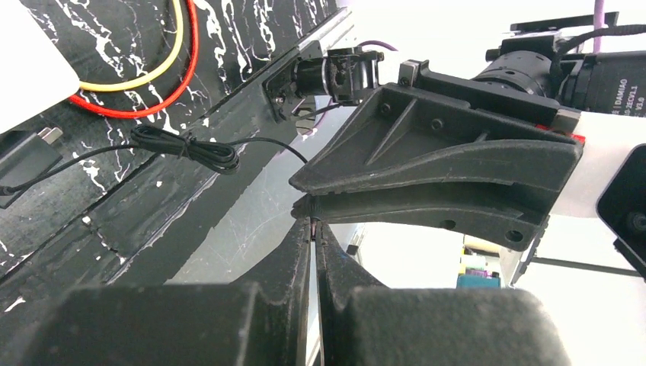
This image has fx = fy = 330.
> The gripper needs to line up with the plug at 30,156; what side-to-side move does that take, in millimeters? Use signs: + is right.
-213
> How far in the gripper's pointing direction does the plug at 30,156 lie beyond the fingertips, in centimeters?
9.1
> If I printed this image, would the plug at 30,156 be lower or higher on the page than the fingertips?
higher
